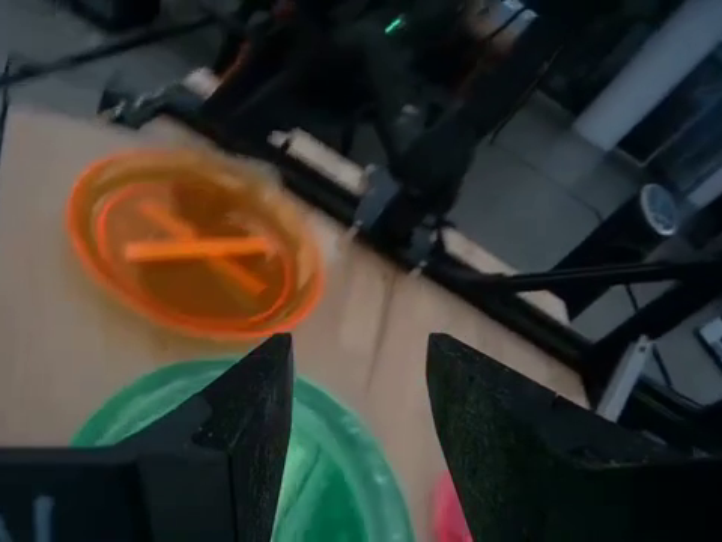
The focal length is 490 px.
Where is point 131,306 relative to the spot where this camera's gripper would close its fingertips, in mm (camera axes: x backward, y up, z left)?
(-120, 3, 114)

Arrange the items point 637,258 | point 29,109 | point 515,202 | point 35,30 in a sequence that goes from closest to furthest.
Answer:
point 29,109, point 637,258, point 35,30, point 515,202

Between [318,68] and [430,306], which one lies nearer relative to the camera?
[318,68]

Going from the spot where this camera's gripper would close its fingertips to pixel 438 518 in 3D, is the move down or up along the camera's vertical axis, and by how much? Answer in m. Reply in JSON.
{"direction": "down", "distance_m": 0.202}

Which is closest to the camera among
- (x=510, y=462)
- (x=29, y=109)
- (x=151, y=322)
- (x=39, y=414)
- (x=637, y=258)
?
(x=510, y=462)

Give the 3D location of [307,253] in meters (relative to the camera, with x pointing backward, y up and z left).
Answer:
(-0.335, 0.012, 0.038)

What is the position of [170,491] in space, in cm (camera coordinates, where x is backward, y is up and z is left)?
(-3.8, -1.8, 1.6)

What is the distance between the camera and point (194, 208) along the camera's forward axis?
1.063ft

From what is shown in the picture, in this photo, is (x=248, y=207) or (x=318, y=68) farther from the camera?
(x=248, y=207)

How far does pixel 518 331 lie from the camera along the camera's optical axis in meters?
0.741

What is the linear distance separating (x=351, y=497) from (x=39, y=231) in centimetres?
20.8

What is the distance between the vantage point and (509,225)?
341.8cm

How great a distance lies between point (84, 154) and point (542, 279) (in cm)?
58.7

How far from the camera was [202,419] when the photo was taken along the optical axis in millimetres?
65

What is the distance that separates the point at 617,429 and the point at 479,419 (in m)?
0.021

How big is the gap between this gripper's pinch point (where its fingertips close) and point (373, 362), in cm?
43.2

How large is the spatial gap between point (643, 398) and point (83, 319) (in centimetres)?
80.5

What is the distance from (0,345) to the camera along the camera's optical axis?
0.626 ft

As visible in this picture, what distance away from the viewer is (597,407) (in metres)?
0.703

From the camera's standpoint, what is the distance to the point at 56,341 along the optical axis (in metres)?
0.206

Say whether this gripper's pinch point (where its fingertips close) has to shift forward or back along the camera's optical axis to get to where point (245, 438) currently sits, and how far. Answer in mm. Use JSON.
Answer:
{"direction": "back", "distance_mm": 47}

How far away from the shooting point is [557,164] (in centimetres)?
495.2

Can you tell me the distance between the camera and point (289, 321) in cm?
28.3

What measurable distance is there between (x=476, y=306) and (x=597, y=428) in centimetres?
67.4

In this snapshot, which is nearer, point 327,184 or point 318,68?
point 318,68

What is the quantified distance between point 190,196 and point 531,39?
430 millimetres

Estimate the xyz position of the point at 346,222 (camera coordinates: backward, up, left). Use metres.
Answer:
(-0.690, 0.069, 0.022)
